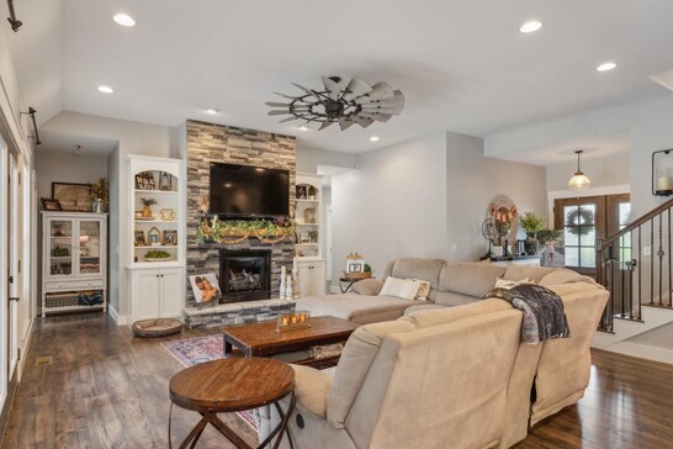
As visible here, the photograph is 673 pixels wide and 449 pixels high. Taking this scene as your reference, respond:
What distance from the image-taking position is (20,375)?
3684mm

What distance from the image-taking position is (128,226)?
5893 millimetres

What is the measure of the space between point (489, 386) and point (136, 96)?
493cm

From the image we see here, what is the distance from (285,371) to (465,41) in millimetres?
3134

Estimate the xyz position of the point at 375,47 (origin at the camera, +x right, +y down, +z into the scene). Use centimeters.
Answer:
(34, -158, 372)

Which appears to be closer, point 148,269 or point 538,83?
point 538,83

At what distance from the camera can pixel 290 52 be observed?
3801 mm

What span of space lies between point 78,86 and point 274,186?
9.66ft

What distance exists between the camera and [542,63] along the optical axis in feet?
13.4

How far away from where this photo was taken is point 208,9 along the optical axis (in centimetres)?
309

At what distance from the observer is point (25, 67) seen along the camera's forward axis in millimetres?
3528

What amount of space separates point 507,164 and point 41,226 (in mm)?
8021

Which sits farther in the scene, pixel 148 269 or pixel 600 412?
pixel 148 269

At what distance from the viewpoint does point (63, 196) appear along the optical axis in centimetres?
691

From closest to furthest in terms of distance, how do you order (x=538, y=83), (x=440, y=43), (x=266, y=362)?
(x=266, y=362) → (x=440, y=43) → (x=538, y=83)

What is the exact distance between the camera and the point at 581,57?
3.94 m

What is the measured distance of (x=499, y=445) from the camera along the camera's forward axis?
2.46 m

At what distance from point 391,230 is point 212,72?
4310mm

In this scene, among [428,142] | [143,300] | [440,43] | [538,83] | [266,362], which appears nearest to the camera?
[266,362]

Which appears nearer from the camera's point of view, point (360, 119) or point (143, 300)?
point (360, 119)

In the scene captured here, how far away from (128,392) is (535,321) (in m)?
3.17

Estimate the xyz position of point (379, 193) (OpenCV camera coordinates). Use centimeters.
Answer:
(80, -59, 783)

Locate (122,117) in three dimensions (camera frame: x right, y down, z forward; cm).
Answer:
(-309, -153, 588)
